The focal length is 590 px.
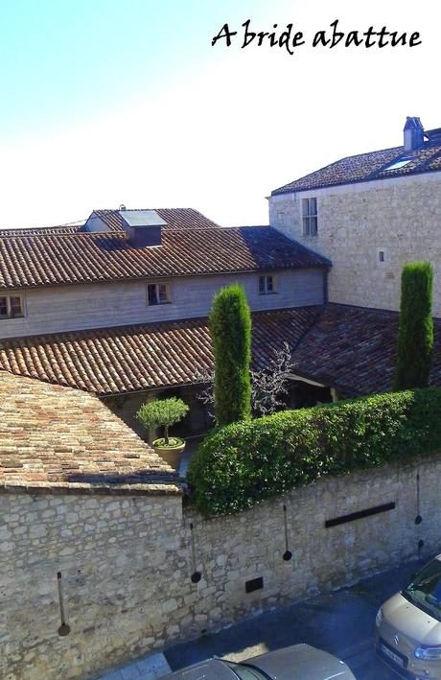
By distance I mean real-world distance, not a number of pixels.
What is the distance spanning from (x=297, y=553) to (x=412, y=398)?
4311mm

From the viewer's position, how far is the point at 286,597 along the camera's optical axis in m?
11.7

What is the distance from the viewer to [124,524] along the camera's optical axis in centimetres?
978

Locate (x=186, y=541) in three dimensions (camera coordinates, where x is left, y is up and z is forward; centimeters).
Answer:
(61, -359, 1042)

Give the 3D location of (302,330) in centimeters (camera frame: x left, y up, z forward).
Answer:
(-308, 36, 2198)

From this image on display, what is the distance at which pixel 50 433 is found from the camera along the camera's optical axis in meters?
11.9

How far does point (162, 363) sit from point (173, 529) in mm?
8353

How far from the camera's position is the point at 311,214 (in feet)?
80.6

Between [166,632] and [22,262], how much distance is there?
13.2 m

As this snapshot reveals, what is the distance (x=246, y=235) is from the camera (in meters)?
25.4

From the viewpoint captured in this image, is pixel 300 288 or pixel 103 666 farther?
pixel 300 288

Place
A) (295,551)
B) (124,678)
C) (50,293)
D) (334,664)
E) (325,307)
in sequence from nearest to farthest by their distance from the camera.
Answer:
(334,664), (124,678), (295,551), (50,293), (325,307)

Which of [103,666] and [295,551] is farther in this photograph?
[295,551]

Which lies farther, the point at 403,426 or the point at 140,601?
the point at 403,426

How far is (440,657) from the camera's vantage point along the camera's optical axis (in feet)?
29.2

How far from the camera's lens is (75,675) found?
9.66m

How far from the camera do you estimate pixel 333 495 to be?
39.5 feet

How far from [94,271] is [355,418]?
1107 centimetres

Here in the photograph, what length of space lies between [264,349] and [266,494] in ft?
30.8

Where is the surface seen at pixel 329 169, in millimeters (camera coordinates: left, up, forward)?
(-4767, 7477, 25641)

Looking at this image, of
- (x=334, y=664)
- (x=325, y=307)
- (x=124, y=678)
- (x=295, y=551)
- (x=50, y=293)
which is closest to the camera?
(x=334, y=664)

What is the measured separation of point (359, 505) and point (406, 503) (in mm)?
1329

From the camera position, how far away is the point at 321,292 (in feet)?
79.6
